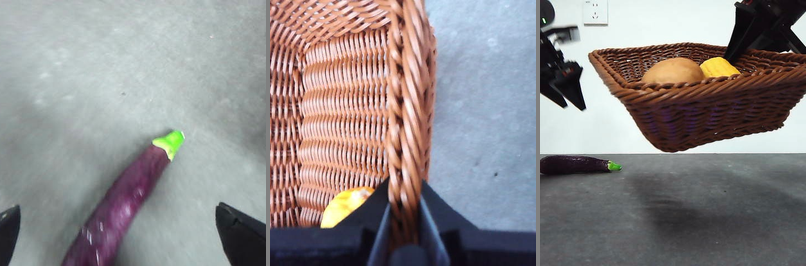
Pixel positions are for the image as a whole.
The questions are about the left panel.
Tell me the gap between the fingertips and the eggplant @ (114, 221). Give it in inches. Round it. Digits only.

4

